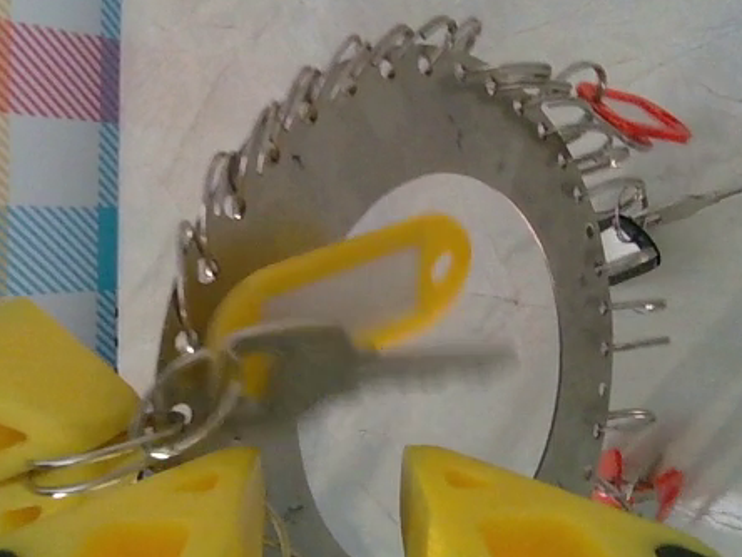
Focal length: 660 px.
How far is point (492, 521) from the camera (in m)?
0.07
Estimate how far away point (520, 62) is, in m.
0.26
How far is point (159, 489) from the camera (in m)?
0.08
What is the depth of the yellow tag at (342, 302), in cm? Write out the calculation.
Actual size ~ 1.7 cm
Opposite edges: (324, 246), (354, 339)
Size in pixels = sqrt((354 - 324)**2 + (339 - 246)**2) = 98 px
Depth = focal length * actual size / size in pixels = 660 * 1.7 / 98 = 11.4 cm
